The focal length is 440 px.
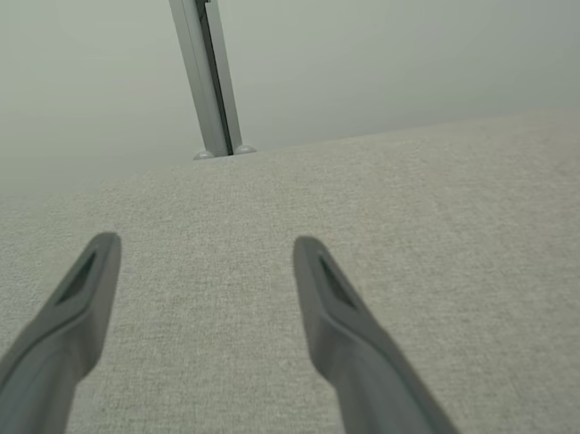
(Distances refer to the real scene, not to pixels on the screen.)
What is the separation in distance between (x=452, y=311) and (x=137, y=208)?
0.804 feet

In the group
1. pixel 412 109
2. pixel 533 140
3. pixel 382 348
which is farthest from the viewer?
pixel 412 109

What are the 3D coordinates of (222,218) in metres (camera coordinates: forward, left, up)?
(0.316, 0.050, -0.001)

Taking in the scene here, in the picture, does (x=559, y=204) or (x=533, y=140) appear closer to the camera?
(x=559, y=204)

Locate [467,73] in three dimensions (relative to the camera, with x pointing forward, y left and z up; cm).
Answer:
(67.1, -24.8, 20.5)

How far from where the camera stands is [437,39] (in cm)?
64.4

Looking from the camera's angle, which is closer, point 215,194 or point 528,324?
point 528,324

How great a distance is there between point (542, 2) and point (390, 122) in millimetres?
235

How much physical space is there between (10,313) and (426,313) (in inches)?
9.54

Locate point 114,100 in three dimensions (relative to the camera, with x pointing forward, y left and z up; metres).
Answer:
(0.670, 0.282, 0.190)

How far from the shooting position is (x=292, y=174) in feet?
1.21

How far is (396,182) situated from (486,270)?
0.351 feet

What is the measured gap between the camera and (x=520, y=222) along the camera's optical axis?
283mm

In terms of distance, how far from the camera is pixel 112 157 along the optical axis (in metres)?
0.72

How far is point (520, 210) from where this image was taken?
11.56 inches

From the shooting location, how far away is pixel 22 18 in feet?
1.95

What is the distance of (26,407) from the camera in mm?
58

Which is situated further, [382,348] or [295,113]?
[295,113]

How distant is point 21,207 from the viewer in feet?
1.27

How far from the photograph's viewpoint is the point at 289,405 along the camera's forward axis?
0.19 metres

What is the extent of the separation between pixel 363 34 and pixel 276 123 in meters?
0.17

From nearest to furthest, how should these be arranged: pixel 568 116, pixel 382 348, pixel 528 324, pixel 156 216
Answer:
pixel 382 348 < pixel 528 324 < pixel 156 216 < pixel 568 116
